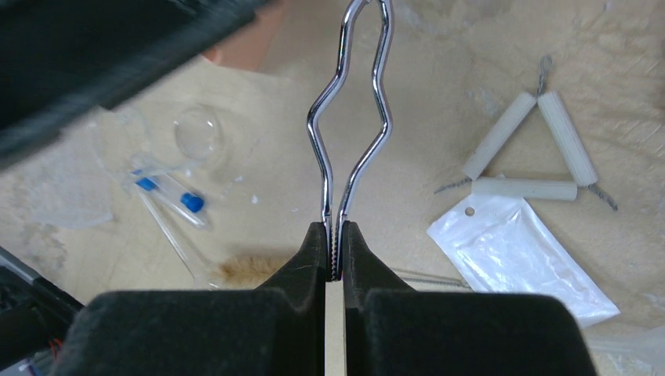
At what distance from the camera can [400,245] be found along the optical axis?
9.43 inches

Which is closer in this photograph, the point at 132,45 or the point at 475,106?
the point at 132,45

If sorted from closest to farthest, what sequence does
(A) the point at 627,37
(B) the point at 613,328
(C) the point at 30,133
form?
(C) the point at 30,133 → (A) the point at 627,37 → (B) the point at 613,328

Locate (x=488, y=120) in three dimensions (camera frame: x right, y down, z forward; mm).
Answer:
(89, -44, 202)

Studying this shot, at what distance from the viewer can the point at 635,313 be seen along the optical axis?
0.638ft

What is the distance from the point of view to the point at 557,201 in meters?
0.197

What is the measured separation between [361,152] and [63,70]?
0.591ft

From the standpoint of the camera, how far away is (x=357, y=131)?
0.767 feet

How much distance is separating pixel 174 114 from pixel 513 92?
26.1 cm

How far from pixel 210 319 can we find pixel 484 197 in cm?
20.5

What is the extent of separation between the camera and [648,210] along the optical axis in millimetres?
182

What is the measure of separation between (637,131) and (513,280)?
0.105 meters

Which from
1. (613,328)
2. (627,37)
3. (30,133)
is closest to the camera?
(30,133)

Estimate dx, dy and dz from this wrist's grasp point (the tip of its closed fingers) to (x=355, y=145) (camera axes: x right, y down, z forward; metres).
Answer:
(0.013, -0.049, 0.087)

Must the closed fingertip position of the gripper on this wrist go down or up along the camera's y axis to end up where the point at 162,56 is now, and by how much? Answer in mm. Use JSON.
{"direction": "up", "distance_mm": 47}

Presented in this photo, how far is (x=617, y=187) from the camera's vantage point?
18.5 cm

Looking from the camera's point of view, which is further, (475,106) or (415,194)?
(415,194)

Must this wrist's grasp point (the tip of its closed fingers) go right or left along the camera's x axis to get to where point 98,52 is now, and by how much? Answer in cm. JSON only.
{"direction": "left", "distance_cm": 5.1}

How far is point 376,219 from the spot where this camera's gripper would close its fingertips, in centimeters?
9.7

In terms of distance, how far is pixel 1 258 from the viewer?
0.448 m

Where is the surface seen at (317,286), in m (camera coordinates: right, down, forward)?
(-0.005, 0.022, 0.081)

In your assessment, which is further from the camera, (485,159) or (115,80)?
(485,159)

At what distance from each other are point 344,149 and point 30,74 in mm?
183

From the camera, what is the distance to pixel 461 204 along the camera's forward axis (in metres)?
0.216

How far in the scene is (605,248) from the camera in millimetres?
193

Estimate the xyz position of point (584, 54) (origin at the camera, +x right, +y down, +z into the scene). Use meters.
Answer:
(0.130, -0.074, 0.179)

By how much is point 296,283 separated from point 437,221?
0.162 metres
